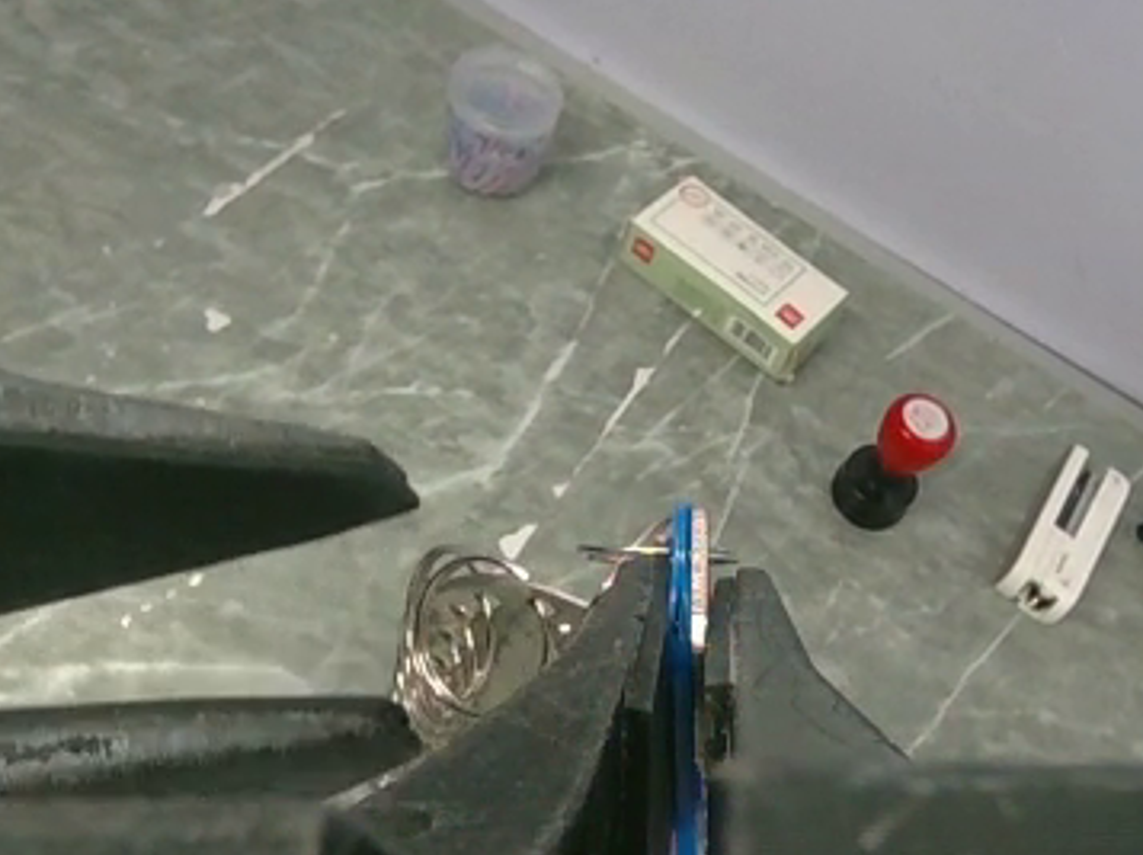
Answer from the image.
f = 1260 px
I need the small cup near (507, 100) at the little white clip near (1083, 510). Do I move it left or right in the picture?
right
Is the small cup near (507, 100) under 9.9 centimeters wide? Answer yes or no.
Yes
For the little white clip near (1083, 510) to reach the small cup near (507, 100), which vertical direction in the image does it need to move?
up
